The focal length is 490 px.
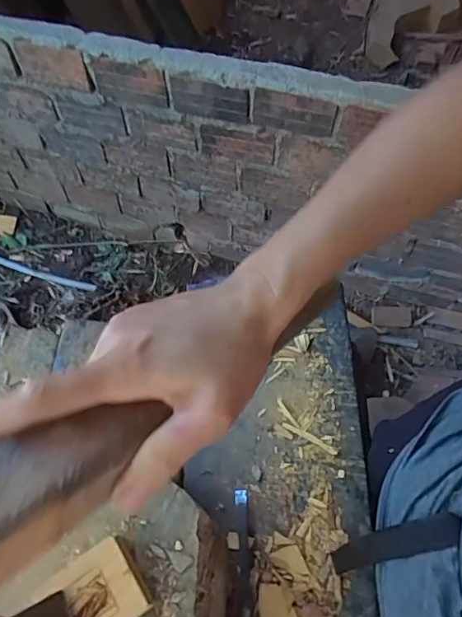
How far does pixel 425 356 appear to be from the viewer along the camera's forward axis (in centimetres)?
135.7

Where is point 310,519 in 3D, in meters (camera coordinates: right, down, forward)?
(0.098, 0.263, 0.623)

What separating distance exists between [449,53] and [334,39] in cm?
42.3

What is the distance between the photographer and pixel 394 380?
1340 mm

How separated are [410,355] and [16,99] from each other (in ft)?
4.039

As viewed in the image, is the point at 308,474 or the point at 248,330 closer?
the point at 248,330

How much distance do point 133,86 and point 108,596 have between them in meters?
0.969

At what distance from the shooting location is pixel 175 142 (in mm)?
1155

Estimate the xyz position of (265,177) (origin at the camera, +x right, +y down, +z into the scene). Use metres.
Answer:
(0.083, -0.314, 1.158)

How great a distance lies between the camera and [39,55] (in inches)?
40.75

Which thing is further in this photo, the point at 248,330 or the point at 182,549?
the point at 182,549

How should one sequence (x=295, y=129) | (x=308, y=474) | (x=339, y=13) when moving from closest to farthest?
1. (x=308, y=474)
2. (x=295, y=129)
3. (x=339, y=13)

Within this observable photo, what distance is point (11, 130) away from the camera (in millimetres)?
1283

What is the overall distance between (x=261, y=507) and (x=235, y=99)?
772 millimetres

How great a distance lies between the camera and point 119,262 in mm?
1526

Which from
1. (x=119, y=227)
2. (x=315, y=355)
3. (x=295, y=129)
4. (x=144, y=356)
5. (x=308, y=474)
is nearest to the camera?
(x=144, y=356)

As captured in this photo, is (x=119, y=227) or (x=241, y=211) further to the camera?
(x=119, y=227)

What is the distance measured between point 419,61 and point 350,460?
160.5cm

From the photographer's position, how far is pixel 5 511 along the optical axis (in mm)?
190

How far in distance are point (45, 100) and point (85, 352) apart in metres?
0.738

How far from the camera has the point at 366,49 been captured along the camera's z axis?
1774 mm

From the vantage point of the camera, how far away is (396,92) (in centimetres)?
91.5

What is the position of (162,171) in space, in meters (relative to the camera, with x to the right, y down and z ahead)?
(-0.180, -0.359, 1.262)
